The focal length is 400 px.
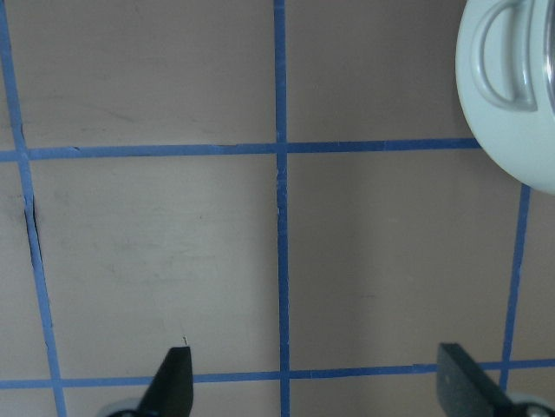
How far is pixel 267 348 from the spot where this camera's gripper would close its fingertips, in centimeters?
27.4

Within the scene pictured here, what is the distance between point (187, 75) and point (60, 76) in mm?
112

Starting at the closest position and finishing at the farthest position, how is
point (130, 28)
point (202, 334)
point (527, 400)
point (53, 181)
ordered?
point (130, 28) → point (53, 181) → point (202, 334) → point (527, 400)

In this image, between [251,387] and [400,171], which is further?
[251,387]

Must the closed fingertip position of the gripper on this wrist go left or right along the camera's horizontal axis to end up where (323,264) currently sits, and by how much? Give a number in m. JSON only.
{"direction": "right", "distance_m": 0.030}

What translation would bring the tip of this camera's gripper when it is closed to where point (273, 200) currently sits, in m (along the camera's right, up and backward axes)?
(-0.019, 0.066, -0.223)

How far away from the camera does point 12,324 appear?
40.3 cm

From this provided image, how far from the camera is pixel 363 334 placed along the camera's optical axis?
41.9 cm

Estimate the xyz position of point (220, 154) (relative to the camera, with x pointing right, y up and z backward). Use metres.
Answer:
(-0.056, 0.050, -0.372)

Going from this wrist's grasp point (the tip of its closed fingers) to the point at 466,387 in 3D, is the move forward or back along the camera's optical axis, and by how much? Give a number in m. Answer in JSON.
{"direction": "back", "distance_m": 0.038}

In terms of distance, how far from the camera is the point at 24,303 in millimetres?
399

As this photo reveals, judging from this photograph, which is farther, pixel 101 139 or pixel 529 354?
pixel 529 354

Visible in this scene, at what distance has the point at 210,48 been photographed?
352mm

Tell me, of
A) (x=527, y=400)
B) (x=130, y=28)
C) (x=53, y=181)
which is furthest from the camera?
(x=527, y=400)

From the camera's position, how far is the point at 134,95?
0.358 metres

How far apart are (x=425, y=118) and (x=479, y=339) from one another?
241mm

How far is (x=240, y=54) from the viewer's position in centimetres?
35.4

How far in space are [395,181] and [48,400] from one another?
42.6cm

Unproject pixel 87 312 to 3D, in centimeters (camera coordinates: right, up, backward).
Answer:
(-19.5, -10.5, -40.3)

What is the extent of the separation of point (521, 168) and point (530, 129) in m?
0.053

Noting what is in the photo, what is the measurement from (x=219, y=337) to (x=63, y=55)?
0.302 metres

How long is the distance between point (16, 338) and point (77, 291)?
0.084 meters

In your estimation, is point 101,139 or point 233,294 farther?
point 233,294

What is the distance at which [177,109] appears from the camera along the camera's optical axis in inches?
14.26

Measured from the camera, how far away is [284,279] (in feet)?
1.319

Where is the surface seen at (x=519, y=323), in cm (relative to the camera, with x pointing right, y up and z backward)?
(25.1, -12.2, -42.2)

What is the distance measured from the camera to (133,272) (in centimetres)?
39.5
